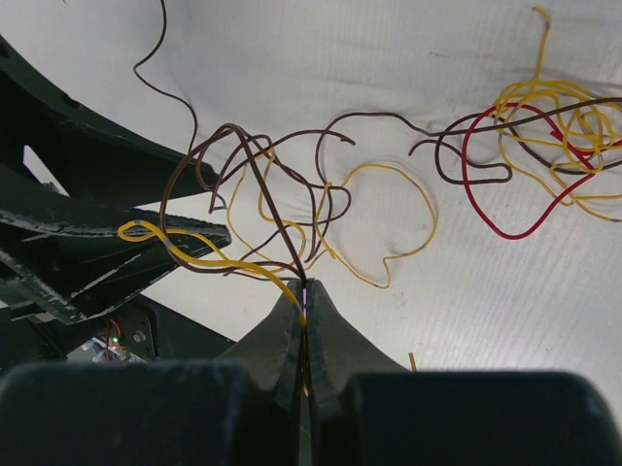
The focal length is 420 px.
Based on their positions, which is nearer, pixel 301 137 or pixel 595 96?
pixel 595 96

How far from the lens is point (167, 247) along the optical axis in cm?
19.7

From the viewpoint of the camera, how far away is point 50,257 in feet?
0.57

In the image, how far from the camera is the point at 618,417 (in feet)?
0.80

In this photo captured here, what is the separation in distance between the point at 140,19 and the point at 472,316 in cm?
30.6

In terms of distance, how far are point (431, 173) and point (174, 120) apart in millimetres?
197

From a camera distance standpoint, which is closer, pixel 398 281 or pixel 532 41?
pixel 532 41

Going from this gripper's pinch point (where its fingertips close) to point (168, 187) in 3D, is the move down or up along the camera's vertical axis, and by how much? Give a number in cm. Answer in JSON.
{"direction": "up", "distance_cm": 4.2}

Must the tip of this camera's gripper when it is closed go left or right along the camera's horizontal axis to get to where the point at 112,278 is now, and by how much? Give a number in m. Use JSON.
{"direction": "left", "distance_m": 0.094}

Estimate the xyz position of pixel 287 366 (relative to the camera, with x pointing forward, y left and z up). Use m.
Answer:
(0.073, 0.004, -0.024)

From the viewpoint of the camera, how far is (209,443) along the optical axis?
0.03 meters

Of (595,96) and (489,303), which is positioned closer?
(595,96)

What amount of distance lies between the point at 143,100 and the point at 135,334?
27.5 cm

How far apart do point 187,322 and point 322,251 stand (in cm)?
20.0

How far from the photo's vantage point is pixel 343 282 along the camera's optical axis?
0.993ft

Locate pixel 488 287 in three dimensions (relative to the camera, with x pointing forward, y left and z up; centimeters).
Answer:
(25.1, -10.7, -3.3)

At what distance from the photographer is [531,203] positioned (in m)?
0.22

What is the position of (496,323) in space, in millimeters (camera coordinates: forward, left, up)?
(259, -115, -56)

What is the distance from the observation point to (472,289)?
257mm

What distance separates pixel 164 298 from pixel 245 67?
26.0 cm

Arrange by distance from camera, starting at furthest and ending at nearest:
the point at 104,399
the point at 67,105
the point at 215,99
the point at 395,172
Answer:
the point at 215,99 > the point at 395,172 > the point at 67,105 > the point at 104,399

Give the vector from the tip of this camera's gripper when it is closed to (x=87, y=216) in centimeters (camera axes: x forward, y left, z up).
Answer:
(1.6, 8.7, 2.4)

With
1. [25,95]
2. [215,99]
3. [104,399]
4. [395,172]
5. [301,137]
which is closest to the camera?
[104,399]

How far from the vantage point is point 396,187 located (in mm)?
254

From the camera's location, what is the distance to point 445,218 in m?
0.25

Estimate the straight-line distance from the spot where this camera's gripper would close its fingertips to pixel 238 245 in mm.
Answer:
199

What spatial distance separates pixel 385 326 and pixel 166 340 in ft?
0.89
